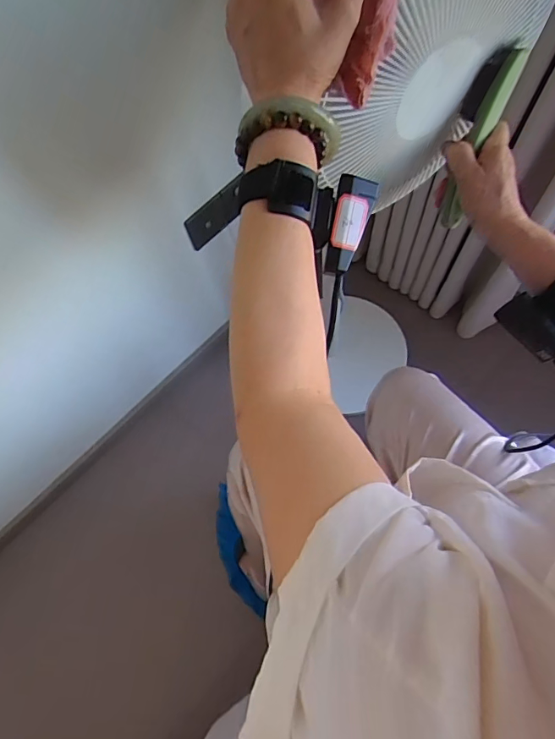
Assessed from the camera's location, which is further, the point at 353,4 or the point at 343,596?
the point at 353,4

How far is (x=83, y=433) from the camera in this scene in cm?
111.1

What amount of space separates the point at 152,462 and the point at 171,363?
270mm

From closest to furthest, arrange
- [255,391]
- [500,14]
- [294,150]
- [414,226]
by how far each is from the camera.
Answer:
[255,391] < [294,150] < [500,14] < [414,226]

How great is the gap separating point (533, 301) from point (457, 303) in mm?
773

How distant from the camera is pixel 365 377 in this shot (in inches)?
46.52

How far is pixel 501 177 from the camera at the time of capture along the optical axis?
46.0 cm

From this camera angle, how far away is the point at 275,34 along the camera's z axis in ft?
1.00

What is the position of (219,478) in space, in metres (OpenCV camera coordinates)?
(-0.156, 0.294, 1.273)

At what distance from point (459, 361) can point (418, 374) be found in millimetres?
530

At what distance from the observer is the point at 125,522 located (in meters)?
1.24

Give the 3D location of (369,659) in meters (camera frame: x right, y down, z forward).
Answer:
(0.029, 0.093, 0.151)

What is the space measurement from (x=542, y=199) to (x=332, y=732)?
33.79 inches

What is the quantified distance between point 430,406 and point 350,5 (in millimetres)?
493

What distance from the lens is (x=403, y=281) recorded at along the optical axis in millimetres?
1239

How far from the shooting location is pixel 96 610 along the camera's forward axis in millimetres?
1261

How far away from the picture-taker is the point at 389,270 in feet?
4.11

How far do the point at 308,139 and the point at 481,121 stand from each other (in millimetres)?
248

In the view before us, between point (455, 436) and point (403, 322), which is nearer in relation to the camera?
point (455, 436)

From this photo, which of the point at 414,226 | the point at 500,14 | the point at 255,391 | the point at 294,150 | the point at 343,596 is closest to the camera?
the point at 343,596

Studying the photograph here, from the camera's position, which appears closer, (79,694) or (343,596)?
(343,596)

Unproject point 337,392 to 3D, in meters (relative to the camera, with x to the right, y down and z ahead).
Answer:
(0.150, 0.058, 1.175)

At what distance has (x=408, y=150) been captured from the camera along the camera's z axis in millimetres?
486
